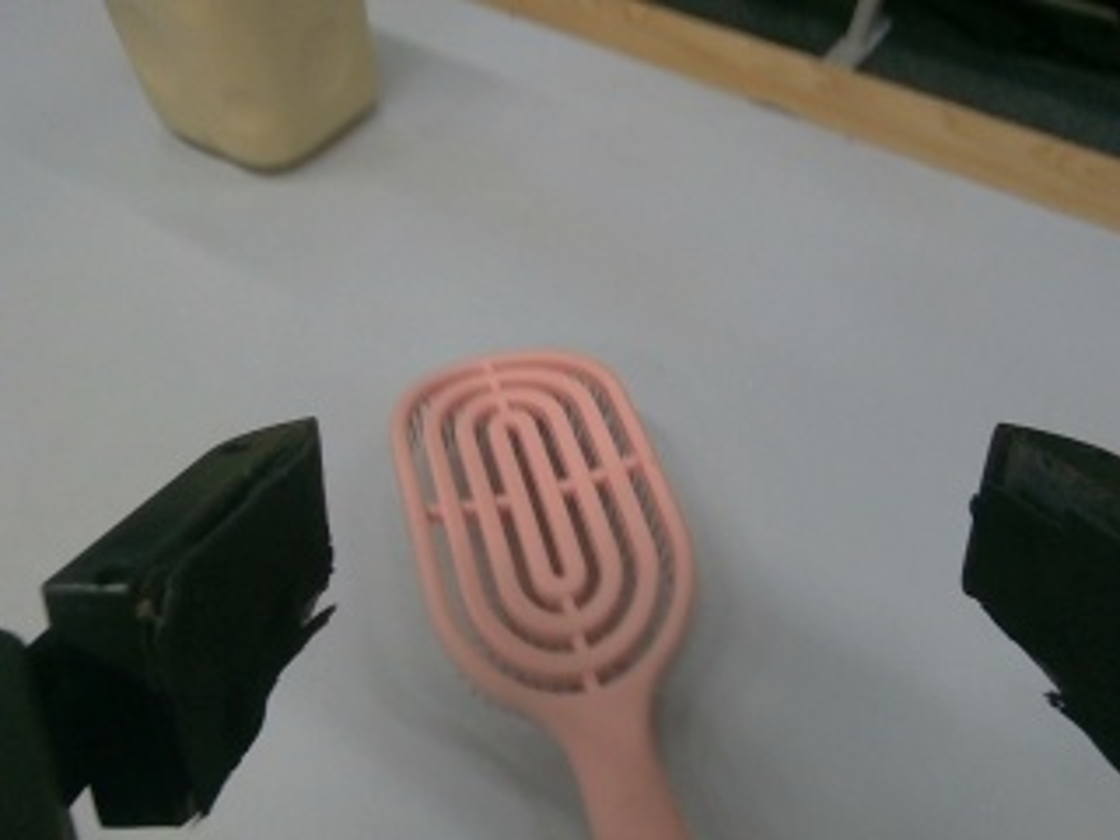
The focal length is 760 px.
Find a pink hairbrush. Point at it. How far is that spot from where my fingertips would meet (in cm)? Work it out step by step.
Where the fingertips would meet: at (629, 463), depth ≈ 11.2 cm
Pink hairbrush: at (540, 526), depth ≈ 21.6 cm
Forward = object depth - fingertip depth = 21.6 - 11.2 = 10.4 cm
Right of the fingertips ≈ -1.7 cm
Down from the fingertips ≈ 2.4 cm
Total distance = √(forward² + right² + down²) = √(10.4² + (-1.7)² + 2.4²) = 10.8 cm
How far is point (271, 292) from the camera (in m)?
0.300
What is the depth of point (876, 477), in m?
0.260
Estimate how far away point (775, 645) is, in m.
0.226
